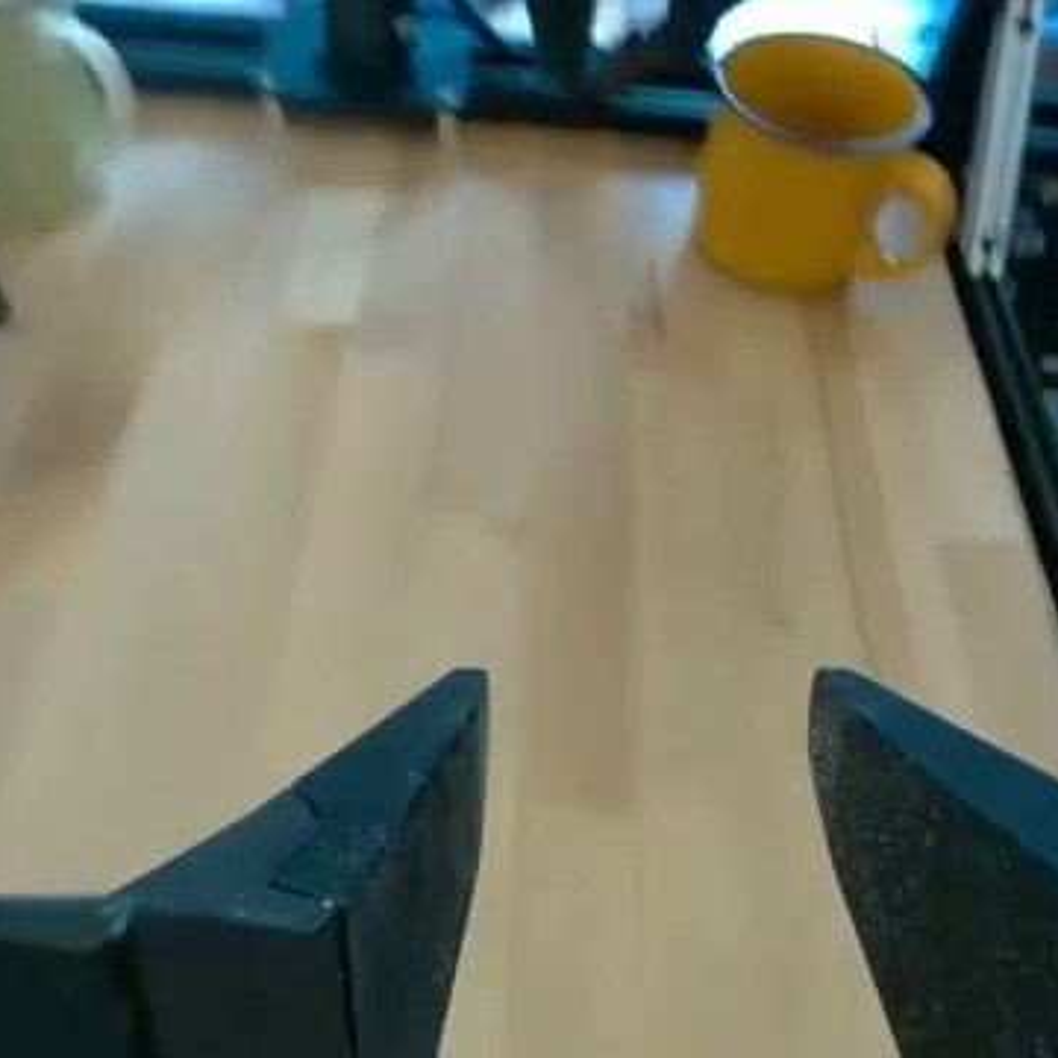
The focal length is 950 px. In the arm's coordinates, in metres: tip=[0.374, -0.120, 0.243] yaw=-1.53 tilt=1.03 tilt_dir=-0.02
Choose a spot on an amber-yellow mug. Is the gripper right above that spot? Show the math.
Amber-yellow mug: pixel (827, 201)
Going straight down, the gripper lands: below the image
Error right in the image ≈ 0.144 m
Error up in the image ≈ 0.383 m
Image right, in the arm's axes = (cos(yaw), sin(yaw)) = (cos(-1.53), sin(-1.53)) = (0.041, -0.999)
Image up, in the arm's axes = (-sin(yaw), cos(yaw)) = (0.999, 0.041)
Move = error right × image right + error up × image up = 0.144 × (0.041, -0.999) + 0.383 × (0.999, 0.041) = (0.389, -0.128) m
New position = tip + move = (0.374, -0.120) + (0.389, -0.128) = (0.763, -0.248) m
Distance to move = √(0.389² + (-0.128)²) = 0.410 m
Lined up (within 0.02 m)? 0.410 ≥ 0.02, so no
